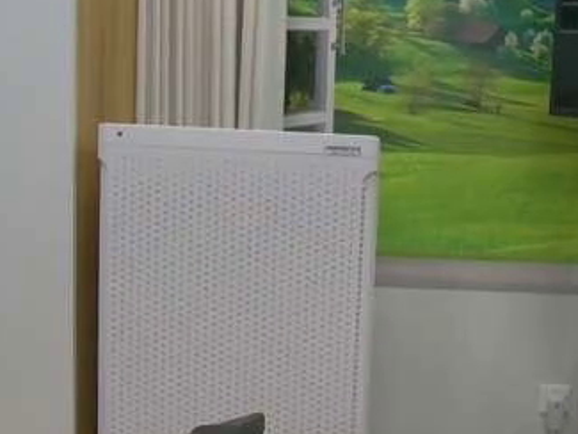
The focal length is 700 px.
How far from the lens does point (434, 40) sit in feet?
6.140

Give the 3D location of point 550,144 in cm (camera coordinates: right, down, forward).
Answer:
(70.5, -19.7, 183.1)

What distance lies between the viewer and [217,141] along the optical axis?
4.699 ft

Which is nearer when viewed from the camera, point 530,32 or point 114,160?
point 114,160

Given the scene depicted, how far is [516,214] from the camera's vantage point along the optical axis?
1851 mm

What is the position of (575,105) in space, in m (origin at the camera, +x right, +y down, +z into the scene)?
(0.660, -0.260, 1.563)

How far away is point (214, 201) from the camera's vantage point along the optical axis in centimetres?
143.6

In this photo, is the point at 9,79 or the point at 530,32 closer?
the point at 9,79

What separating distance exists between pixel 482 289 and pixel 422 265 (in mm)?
179

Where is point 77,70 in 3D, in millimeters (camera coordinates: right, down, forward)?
(-420, -293, 1510)

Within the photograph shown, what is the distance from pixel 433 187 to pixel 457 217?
0.107m

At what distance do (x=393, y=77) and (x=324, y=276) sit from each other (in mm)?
723

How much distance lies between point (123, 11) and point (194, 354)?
2.765 feet

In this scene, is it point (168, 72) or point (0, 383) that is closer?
point (0, 383)

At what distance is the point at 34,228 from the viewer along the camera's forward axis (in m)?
1.520

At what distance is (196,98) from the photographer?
1814 millimetres

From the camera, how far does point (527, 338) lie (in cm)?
185.9

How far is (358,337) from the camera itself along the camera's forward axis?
4.595 ft

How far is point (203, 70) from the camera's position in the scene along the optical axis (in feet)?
5.937

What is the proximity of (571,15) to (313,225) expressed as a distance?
0.779 metres

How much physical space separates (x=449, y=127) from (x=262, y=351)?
2.740ft
